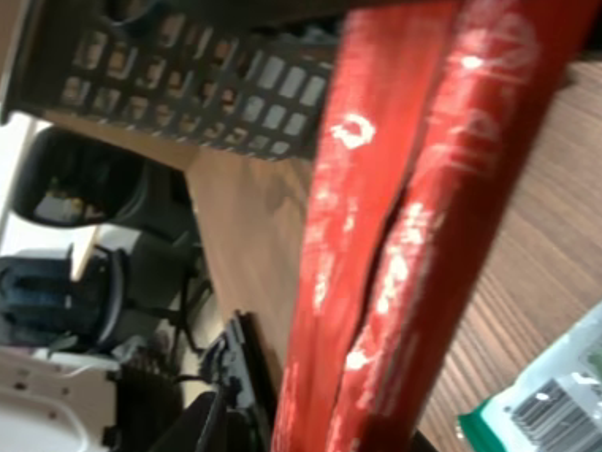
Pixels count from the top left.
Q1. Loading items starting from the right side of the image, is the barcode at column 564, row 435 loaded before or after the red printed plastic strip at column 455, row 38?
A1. before

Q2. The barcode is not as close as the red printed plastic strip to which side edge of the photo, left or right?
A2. left

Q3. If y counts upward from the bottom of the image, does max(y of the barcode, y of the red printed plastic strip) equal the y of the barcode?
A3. no

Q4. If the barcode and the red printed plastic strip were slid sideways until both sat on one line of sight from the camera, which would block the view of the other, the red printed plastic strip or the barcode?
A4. the red printed plastic strip

